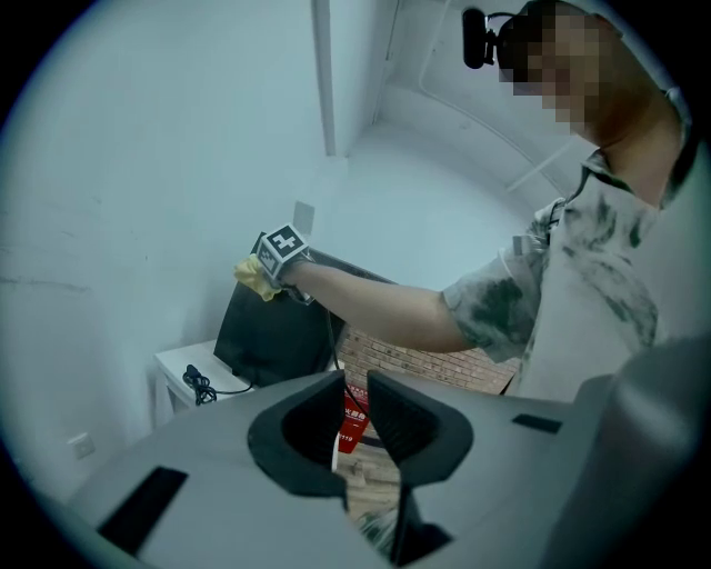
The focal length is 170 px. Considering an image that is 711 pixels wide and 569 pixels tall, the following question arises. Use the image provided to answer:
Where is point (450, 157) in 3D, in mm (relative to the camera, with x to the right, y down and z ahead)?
(1034, -1397, 1440)

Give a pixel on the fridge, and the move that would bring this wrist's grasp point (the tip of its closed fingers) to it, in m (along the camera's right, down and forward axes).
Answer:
(268,335), offset (-0.277, 0.102, 0.361)

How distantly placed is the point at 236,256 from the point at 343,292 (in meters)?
0.691

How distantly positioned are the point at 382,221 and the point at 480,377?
1.773 m

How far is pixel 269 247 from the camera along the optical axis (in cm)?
28.0

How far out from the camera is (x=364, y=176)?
1328 mm

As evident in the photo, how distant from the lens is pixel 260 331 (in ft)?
1.551

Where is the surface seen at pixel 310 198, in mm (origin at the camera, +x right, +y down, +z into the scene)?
(-332, -630, 1128)

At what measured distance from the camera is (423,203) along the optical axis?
1333 mm

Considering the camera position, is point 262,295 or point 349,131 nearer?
point 262,295

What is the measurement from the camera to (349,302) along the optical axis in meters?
0.265

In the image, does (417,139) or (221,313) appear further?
(417,139)

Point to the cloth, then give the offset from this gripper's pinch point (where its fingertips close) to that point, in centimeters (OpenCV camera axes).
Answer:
(257,279), offset (-27.8, -6.7, 31.2)

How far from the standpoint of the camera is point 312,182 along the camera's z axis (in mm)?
1122

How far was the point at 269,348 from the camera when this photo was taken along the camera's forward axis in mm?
466

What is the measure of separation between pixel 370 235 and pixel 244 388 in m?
1.191

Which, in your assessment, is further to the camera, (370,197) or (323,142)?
(370,197)

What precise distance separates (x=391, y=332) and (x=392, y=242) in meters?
1.121

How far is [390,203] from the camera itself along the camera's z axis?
1307mm
